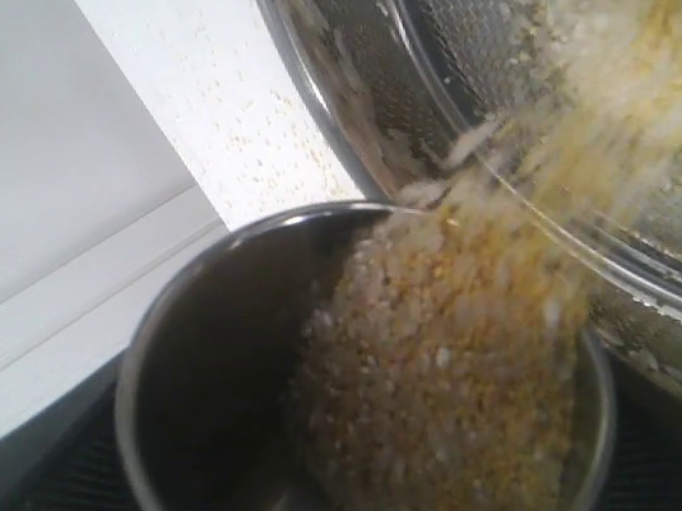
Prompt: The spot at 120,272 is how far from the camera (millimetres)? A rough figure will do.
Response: 810 mm

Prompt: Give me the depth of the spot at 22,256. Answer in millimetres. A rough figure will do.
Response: 753 mm

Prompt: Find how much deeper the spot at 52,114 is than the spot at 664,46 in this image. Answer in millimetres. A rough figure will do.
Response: 651 mm

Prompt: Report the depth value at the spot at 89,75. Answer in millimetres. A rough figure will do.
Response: 807 mm

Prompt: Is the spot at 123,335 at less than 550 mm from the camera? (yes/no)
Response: No

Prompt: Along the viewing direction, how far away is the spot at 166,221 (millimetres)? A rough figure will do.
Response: 846 mm

